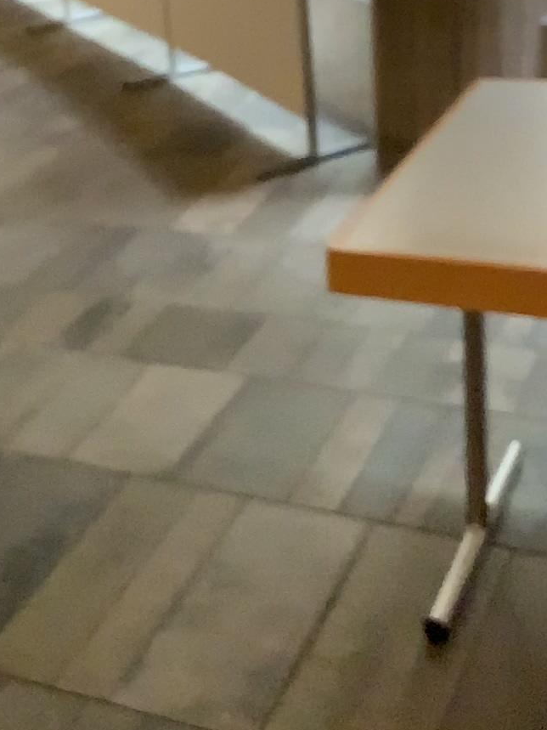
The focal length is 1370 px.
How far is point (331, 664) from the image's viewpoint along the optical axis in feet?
7.55

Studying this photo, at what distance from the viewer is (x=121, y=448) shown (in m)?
2.92

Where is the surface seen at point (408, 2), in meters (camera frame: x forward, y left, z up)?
(3.93, -0.39, 1.05)

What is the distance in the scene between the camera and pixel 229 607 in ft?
8.00

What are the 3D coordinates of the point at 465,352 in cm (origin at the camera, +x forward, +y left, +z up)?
(250, -34, 2)

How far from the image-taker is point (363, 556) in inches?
101

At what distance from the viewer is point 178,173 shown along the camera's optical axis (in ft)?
14.4

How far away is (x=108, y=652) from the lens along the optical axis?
2.34 m

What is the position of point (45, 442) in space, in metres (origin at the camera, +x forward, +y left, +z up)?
(2.96, 0.49, -0.17)

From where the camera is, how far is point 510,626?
237 cm

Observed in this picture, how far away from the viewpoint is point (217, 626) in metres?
2.39

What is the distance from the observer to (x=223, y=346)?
3.31 metres
